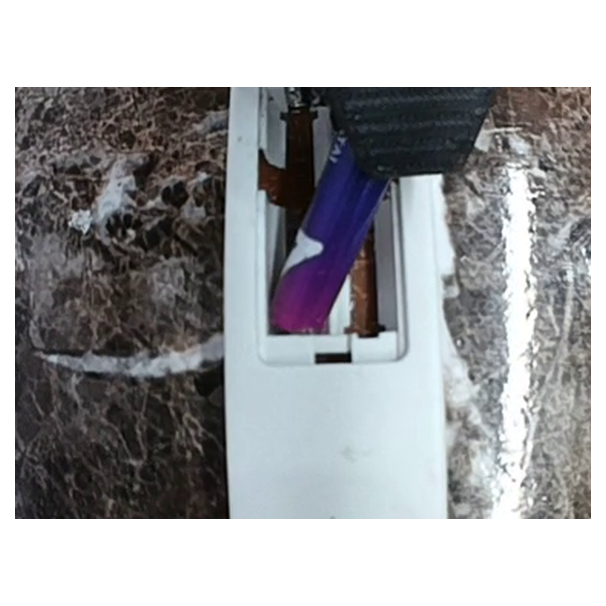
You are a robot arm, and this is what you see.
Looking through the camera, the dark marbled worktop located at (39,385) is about 11 cm away.
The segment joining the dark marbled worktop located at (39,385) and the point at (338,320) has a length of 7 cm.
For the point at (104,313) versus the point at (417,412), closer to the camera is the point at (417,412).
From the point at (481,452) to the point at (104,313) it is 8 cm.
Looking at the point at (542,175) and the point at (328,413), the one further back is the point at (542,175).
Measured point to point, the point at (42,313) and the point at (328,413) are 7 cm apart.
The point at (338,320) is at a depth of 9 cm.
